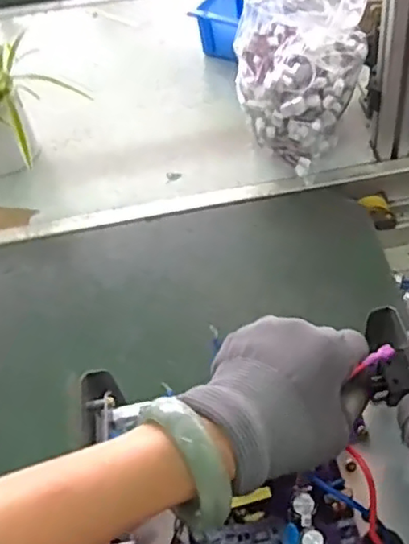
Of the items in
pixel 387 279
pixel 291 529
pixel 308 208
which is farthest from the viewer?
pixel 308 208

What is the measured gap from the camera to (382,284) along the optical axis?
0.656 m

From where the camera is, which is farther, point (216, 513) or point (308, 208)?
point (308, 208)

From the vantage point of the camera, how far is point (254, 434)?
1.041 ft

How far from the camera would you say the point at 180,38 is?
1.007 m

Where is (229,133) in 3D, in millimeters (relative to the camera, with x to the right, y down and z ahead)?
(36, -185, 841)

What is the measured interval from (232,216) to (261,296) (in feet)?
0.380

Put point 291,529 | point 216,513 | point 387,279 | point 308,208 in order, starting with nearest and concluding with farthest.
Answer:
point 216,513
point 291,529
point 387,279
point 308,208

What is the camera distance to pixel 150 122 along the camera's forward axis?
0.861 m

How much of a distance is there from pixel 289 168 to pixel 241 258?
0.481 feet

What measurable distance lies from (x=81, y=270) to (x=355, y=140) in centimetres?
37.5

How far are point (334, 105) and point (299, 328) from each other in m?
0.437

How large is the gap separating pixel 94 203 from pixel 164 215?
0.299ft

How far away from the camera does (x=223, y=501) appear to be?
12.21 inches

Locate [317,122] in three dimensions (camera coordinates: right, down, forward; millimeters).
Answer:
(134, -175, 723)

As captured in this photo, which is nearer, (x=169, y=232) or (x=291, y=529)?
(x=291, y=529)

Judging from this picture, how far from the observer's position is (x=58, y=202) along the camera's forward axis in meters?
0.797

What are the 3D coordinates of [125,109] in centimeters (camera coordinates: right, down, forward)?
(-10.6, -22.5, 88.6)

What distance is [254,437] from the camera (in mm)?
317

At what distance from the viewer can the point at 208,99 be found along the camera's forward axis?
35.09 inches

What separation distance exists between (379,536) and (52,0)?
3.400 feet

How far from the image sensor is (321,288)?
0.666 metres
